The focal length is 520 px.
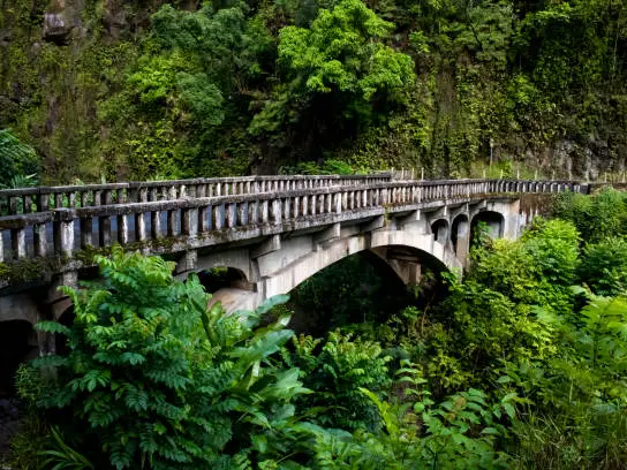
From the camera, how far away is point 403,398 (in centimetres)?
1475

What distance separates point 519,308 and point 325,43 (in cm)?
1408

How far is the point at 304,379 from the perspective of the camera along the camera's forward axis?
870 cm

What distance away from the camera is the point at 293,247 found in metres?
10.8

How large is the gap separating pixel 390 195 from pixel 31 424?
34.8ft

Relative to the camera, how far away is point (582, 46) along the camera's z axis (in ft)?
102

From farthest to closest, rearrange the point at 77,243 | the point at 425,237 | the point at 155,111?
the point at 155,111, the point at 425,237, the point at 77,243

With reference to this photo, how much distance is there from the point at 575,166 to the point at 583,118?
294 cm

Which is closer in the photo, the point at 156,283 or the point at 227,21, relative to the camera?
the point at 156,283

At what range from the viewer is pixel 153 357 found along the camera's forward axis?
458cm

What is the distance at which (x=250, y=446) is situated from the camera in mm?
5679

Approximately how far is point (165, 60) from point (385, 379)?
28.8m

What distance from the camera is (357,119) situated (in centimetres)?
2680

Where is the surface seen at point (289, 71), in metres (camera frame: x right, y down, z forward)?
(-1.20, -8.27, 26.29)

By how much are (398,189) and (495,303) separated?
19.2ft

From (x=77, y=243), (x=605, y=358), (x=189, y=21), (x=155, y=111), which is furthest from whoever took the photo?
(x=155, y=111)

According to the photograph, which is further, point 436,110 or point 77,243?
point 436,110

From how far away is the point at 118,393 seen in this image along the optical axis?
4375 millimetres

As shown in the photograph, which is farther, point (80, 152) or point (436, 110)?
point (80, 152)

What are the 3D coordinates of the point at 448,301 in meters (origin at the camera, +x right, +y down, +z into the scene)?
(4.96, 2.43, 18.96)

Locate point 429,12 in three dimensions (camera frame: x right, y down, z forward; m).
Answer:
(6.74, -12.98, 30.11)

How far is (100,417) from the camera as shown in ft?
14.3

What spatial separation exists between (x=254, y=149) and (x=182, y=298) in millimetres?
25652
